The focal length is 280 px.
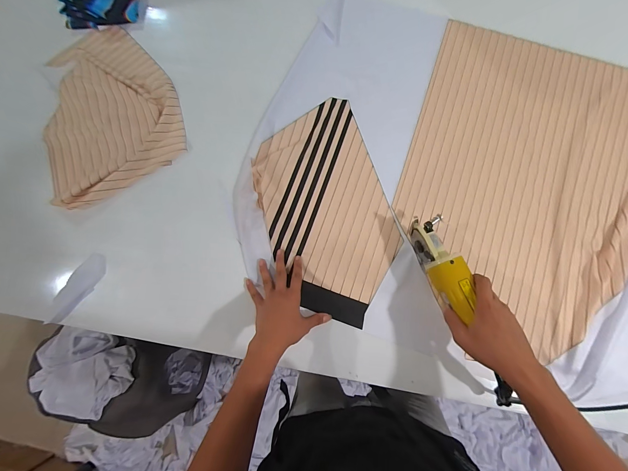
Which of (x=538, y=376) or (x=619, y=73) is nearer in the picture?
(x=538, y=376)

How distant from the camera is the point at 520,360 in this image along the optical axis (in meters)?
0.370

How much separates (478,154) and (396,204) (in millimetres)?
205

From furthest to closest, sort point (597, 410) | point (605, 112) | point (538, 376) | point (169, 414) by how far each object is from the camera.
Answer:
point (169, 414)
point (605, 112)
point (597, 410)
point (538, 376)

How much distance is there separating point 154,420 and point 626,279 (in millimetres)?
1476

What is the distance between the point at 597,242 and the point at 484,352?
1.209 feet

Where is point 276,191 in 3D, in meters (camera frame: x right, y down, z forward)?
(-0.076, -0.090, 0.567)

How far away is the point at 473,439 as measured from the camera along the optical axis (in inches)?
48.47

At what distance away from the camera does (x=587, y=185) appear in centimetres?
56.1

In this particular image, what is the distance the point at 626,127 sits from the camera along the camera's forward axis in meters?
0.582

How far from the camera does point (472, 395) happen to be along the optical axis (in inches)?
19.37

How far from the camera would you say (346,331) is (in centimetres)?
51.9

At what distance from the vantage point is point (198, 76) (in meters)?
0.653

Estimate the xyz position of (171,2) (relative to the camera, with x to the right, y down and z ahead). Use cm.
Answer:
(-35.7, -58.5, 70.4)

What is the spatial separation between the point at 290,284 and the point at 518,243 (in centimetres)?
44.5

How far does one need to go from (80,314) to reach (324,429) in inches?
20.22

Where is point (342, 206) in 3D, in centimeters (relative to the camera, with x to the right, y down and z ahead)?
(5.7, -5.9, 56.2)

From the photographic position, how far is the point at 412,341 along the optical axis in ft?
1.696

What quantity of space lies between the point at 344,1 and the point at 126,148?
0.592m

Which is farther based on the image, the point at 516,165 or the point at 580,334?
the point at 516,165

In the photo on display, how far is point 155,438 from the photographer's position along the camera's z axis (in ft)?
4.224

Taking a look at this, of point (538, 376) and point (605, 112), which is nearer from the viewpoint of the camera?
point (538, 376)

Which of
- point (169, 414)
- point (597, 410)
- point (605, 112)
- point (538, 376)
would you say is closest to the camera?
point (538, 376)
